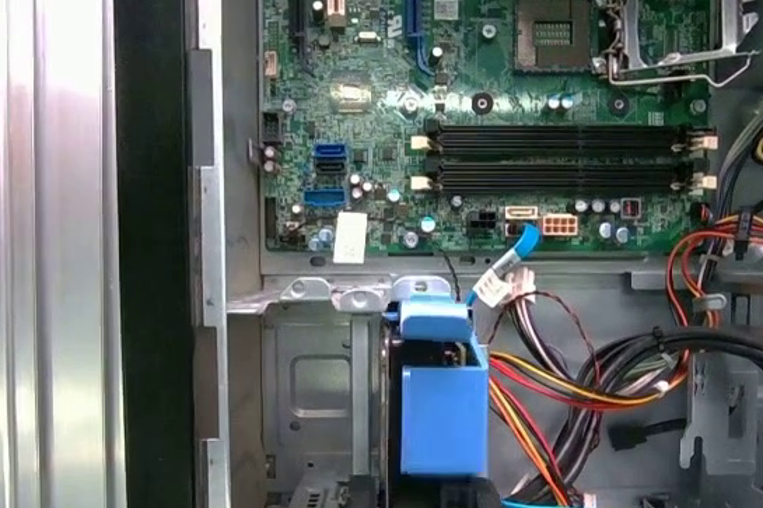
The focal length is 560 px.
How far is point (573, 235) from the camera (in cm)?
30.2
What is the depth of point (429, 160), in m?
0.285
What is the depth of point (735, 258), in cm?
27.1
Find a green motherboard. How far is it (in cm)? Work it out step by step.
Pixel: (464, 42)
Opposite edges: (263, 100), (707, 100)
Apparent size = 707 - 263 = 444 px
Physical size: about 24.2 cm
Distance = focal length * physical size / apparent size = 560 * 24.2 / 444 = 30.5 cm
